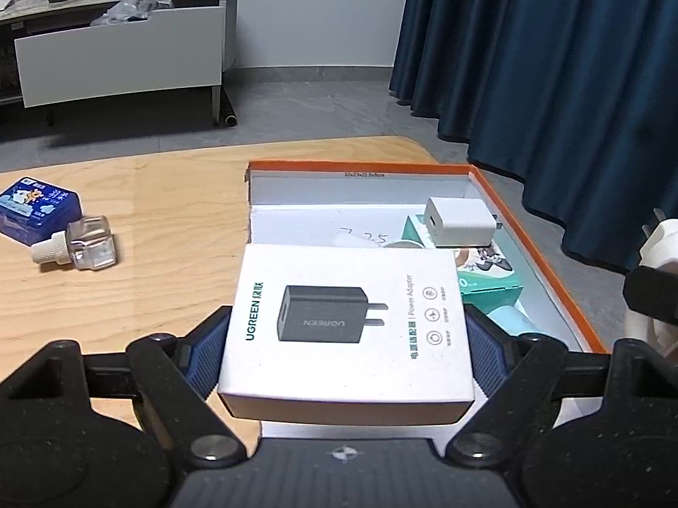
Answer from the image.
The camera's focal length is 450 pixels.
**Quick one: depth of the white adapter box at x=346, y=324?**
Roughly 13 cm.

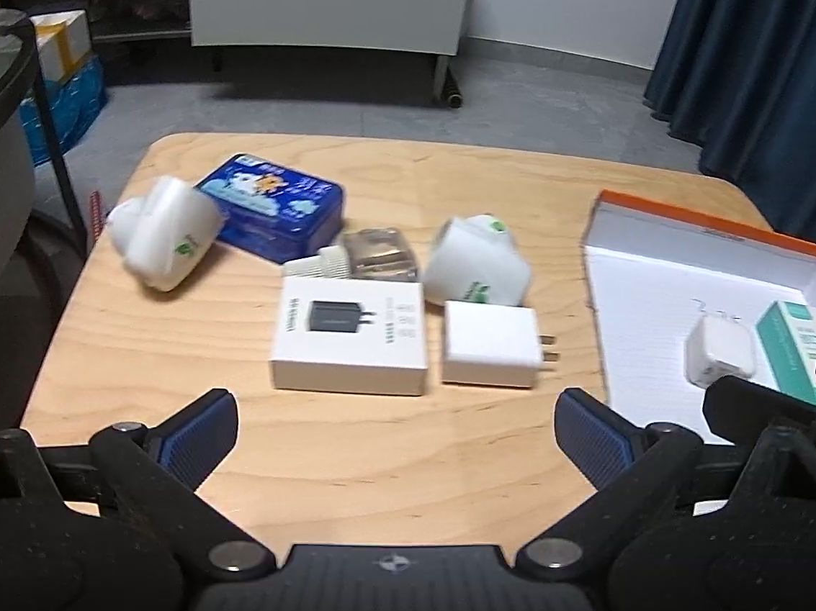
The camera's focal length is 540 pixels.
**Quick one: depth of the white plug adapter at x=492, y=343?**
Roughly 27 cm.

